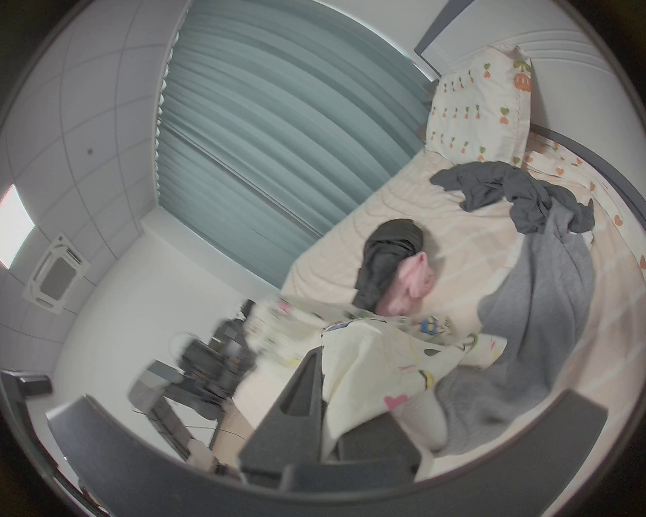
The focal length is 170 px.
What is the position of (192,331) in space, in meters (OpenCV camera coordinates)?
(-2.125, 1.184, 2.304)

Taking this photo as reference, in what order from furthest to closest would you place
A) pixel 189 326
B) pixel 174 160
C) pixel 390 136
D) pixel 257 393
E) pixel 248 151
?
pixel 189 326, pixel 174 160, pixel 248 151, pixel 390 136, pixel 257 393

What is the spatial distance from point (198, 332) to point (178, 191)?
222.4 cm

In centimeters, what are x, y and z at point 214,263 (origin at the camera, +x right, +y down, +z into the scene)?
(-183.5, 7.7, 266.6)

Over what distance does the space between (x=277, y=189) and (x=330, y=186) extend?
549 millimetres

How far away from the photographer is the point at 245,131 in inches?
49.69

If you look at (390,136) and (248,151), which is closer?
(390,136)

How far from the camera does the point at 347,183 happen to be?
143.4cm

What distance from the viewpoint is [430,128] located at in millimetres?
624

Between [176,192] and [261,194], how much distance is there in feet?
5.233

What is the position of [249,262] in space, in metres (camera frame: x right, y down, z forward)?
(-1.235, 0.065, 2.792)

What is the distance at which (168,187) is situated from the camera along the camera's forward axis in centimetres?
199.1

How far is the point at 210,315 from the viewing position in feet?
8.341

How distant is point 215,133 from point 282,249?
157.9cm

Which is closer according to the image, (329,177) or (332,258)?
(332,258)

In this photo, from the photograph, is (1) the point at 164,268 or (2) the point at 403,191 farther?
(1) the point at 164,268

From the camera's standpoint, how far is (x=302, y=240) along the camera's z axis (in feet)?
6.832

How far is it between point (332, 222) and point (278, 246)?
875mm

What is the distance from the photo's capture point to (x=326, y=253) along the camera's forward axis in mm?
1217

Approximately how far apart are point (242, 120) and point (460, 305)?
1.867 meters

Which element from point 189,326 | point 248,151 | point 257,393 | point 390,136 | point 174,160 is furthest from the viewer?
point 189,326

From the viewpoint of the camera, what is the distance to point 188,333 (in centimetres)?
225.7

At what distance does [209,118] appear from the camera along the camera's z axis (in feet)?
3.935
